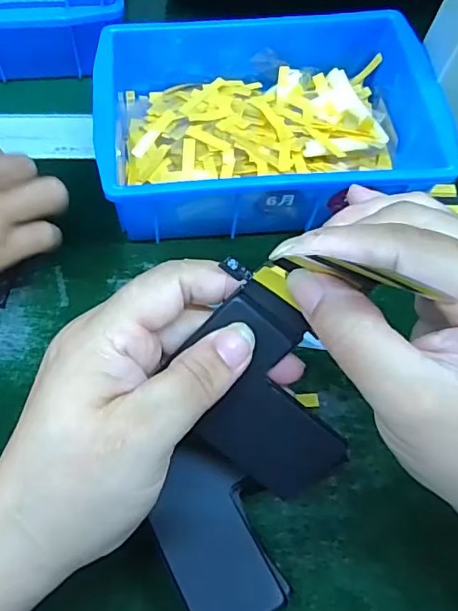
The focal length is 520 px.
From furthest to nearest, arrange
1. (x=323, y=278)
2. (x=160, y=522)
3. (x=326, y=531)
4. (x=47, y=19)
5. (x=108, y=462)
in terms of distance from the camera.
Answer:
1. (x=47, y=19)
2. (x=326, y=531)
3. (x=160, y=522)
4. (x=323, y=278)
5. (x=108, y=462)

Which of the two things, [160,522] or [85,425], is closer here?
[85,425]

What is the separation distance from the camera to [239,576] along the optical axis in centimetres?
22.6

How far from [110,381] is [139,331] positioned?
1.9cm

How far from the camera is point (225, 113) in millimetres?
335

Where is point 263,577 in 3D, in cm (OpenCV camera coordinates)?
(1.3, 10.9, 22.6)

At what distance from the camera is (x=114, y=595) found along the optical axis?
0.249 m

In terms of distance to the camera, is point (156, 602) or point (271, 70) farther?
point (271, 70)

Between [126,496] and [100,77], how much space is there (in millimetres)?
242

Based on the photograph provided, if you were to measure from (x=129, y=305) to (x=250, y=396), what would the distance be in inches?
2.37

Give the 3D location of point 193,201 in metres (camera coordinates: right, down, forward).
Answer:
(-0.021, -0.060, 0.291)

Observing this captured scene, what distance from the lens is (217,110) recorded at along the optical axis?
1.104 ft

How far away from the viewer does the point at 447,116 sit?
300 millimetres

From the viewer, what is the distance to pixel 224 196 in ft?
0.961

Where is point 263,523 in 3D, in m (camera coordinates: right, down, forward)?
(0.016, 0.104, 0.267)

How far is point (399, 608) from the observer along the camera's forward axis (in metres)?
0.259

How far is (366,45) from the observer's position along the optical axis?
35.3 cm

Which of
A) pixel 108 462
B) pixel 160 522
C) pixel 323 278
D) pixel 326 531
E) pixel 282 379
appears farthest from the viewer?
pixel 326 531

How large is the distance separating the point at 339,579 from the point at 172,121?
0.274 metres

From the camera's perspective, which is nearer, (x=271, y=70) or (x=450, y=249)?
(x=450, y=249)

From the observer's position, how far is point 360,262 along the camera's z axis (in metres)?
0.166

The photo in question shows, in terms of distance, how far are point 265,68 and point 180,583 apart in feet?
1.022

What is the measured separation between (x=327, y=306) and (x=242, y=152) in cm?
18.4
